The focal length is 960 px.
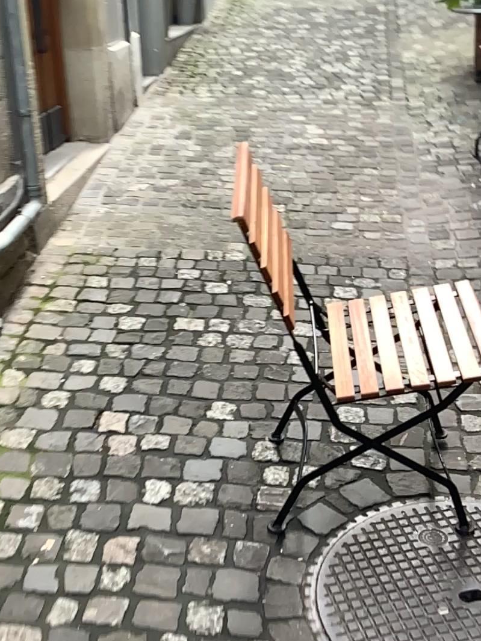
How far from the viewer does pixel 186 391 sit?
9.42 ft

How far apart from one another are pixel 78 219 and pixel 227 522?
6.99 feet

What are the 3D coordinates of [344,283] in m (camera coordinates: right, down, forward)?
(0.40, -0.14, 3.65)

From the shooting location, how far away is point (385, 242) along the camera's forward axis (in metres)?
3.96

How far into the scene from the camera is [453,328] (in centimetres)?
225

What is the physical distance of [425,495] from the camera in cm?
242

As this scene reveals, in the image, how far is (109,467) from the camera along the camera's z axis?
253 centimetres

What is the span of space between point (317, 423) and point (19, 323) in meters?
1.16

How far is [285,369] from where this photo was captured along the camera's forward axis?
299cm

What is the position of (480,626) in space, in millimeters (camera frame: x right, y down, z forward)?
(507, 648, 2028)

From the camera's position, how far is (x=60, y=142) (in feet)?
16.4

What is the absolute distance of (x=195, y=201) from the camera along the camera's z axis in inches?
171

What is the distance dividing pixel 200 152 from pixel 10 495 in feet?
9.25

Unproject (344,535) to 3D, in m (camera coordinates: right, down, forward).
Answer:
(0.25, 0.52, 2.31)

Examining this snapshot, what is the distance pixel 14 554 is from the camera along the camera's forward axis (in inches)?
87.5
